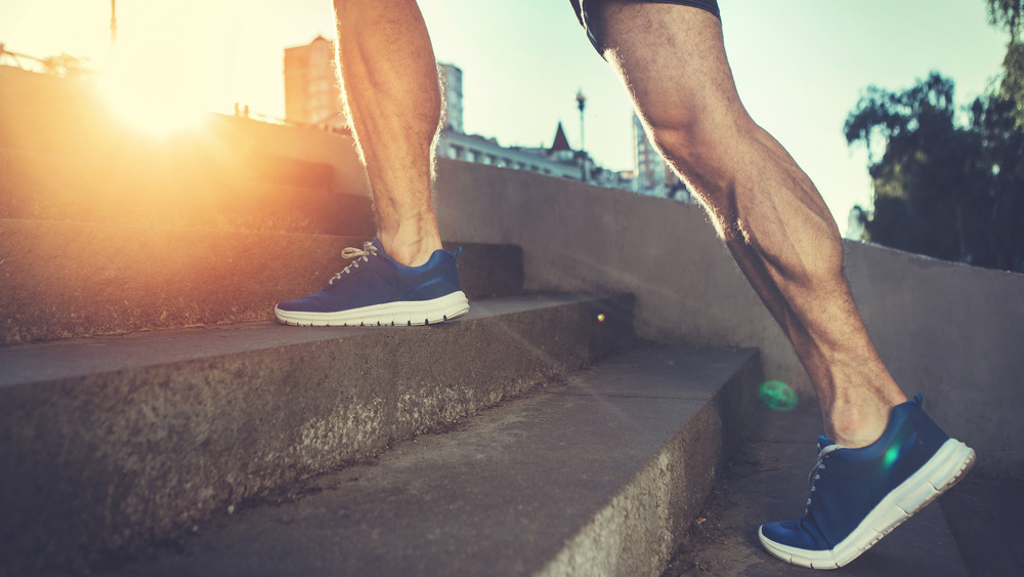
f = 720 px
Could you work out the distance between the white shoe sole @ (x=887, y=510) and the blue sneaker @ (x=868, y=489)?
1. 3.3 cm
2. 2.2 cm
1.
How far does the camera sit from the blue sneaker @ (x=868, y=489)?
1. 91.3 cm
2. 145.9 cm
1.
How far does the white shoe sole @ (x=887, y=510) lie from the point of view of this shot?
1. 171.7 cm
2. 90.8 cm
2.
